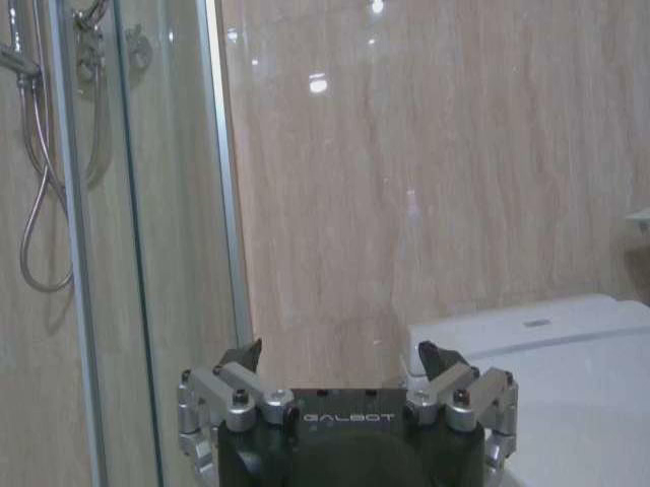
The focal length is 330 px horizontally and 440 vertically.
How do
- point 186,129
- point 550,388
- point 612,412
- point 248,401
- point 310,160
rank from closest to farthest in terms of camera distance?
point 248,401 → point 612,412 → point 550,388 → point 186,129 → point 310,160

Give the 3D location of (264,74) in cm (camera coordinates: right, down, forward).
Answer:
(-17.0, -35.0, 86.3)

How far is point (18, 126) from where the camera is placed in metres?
0.863

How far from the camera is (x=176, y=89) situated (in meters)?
0.724

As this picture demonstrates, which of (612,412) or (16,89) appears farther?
(16,89)

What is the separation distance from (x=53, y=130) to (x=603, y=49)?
1.387m

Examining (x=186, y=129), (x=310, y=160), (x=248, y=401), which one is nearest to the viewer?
(x=248, y=401)

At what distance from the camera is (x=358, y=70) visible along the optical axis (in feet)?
2.760

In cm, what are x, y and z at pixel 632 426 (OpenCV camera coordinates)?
(36.6, 15.9, 39.2)

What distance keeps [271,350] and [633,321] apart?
721 millimetres

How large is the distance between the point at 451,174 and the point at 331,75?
358 mm

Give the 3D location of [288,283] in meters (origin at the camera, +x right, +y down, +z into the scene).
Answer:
(-0.102, 0.063, 0.840)

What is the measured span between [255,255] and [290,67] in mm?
381

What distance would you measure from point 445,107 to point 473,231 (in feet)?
0.793

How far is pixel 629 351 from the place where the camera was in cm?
47.7

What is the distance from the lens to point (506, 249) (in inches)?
31.60

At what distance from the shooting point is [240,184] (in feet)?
2.808

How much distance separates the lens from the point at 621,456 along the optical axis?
1.210 ft

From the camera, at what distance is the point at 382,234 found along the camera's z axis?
82.2cm

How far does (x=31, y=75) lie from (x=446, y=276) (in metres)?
1.089

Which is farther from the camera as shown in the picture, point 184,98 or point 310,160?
point 310,160

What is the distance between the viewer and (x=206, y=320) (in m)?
0.744
